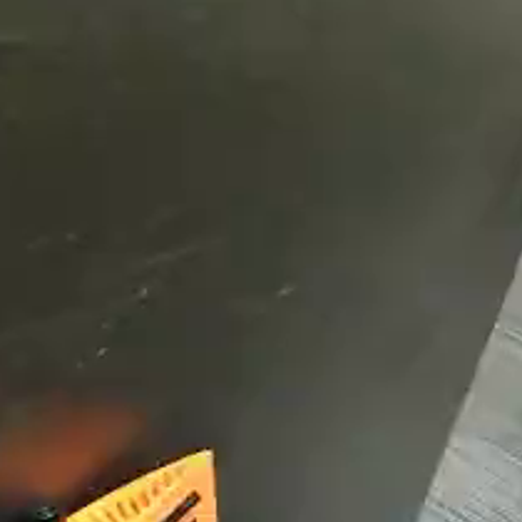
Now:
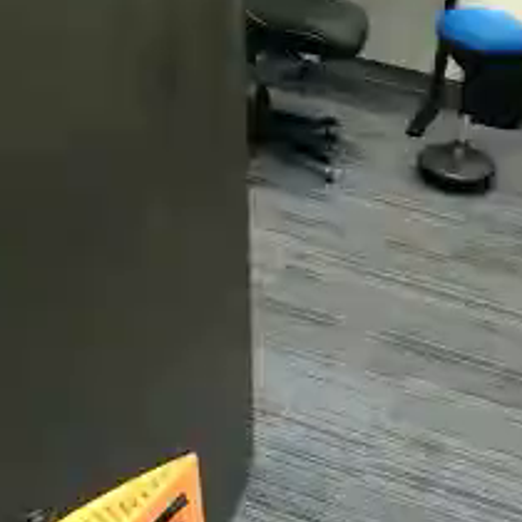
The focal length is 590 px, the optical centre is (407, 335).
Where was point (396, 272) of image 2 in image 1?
out of view
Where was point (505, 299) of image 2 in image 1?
out of view
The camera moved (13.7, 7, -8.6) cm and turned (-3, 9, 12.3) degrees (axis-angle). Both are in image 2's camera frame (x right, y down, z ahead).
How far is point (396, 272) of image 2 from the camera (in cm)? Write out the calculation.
In image 1: out of view, so can't triangulate
Depth by eye ≈ 179.5 cm
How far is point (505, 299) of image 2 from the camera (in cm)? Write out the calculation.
In image 1: out of view, so can't triangulate
Depth by eye ≈ 176.9 cm
